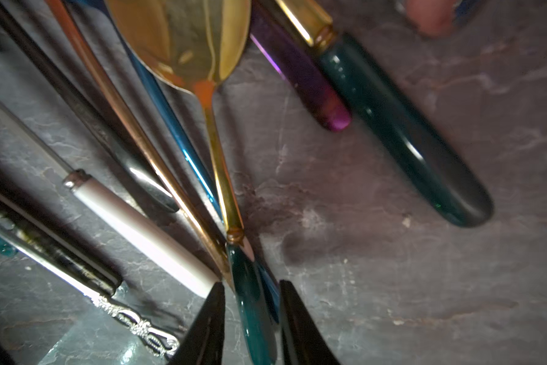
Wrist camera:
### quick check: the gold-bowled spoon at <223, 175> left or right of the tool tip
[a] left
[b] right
[a]

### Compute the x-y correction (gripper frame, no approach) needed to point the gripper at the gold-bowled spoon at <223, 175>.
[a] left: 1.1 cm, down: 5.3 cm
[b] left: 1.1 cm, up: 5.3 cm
[b]

